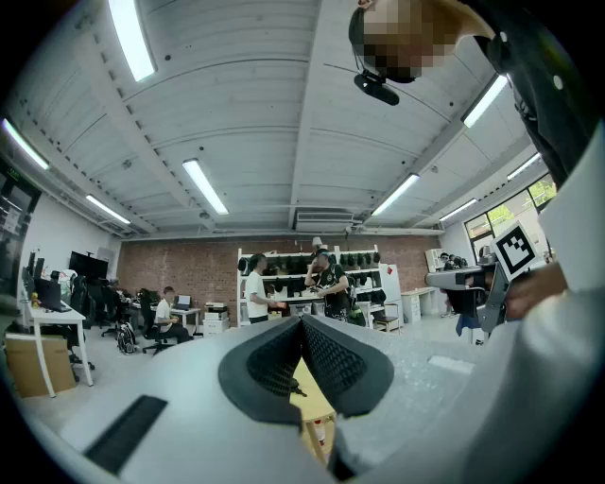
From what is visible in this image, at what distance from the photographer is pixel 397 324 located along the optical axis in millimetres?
2725

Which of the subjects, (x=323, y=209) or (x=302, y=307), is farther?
(x=323, y=209)

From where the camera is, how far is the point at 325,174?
2279 mm

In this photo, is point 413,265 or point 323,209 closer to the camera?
point 323,209

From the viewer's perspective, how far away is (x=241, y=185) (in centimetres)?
236.4

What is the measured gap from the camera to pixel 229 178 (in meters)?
2.135

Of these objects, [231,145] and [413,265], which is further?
[413,265]

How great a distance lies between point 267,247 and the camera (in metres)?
3.613

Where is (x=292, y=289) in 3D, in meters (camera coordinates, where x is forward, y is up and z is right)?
(2.726, -0.887, -0.187)

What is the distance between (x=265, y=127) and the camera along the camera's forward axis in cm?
140.2

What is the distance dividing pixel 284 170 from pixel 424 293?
4.853 meters

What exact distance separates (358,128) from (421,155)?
1271 mm

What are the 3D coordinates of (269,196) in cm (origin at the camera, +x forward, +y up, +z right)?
(273.9, 97.1, -64.4)

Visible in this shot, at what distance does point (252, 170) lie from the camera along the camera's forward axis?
2.060m

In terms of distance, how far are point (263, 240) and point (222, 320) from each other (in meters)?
2.112

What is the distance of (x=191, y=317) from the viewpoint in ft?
8.901

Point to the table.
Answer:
[310, 402]

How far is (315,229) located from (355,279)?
1.573 m
